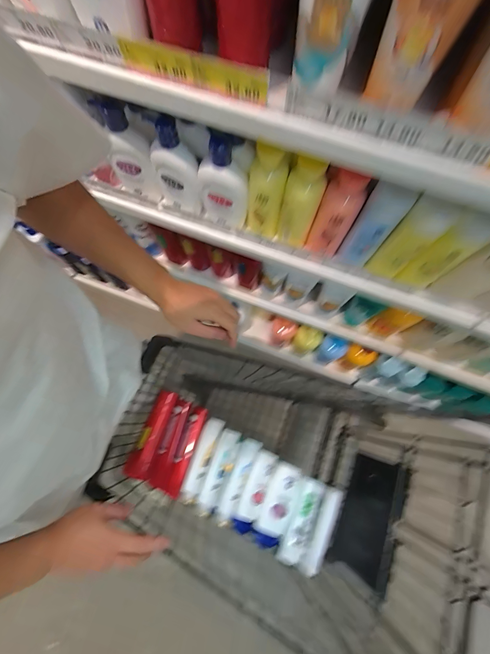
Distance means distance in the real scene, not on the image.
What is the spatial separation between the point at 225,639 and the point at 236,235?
1423 millimetres

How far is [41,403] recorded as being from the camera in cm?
28.1

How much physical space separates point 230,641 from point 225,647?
0.024 meters

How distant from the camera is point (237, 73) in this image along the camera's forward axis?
325mm

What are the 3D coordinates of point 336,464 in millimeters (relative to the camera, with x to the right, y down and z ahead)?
(246, 366, 880)

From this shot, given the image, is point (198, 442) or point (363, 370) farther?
point (363, 370)

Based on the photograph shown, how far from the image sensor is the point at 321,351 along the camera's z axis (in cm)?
109.0

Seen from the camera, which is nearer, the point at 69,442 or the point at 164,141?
the point at 69,442

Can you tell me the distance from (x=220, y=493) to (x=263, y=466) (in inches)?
4.50

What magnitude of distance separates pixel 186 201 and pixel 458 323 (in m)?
0.582

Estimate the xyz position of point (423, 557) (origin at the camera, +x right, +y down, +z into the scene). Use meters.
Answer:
(0.292, 0.375, 0.547)

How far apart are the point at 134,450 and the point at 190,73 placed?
72.7 cm

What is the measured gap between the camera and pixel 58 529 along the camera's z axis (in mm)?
424

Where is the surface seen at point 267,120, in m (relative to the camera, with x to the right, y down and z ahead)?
(0.026, -0.241, 0.353)

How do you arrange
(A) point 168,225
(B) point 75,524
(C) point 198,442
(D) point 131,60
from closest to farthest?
1. (D) point 131,60
2. (B) point 75,524
3. (A) point 168,225
4. (C) point 198,442

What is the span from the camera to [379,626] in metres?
0.580

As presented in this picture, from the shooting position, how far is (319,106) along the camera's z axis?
327mm

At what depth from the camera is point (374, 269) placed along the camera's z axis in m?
0.602

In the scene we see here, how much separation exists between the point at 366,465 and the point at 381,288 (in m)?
0.422

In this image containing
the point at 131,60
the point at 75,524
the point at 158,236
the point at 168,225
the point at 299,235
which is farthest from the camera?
the point at 158,236

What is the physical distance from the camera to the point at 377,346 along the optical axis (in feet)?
3.019

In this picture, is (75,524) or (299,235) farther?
(299,235)

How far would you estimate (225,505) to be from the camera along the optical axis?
28.94 inches
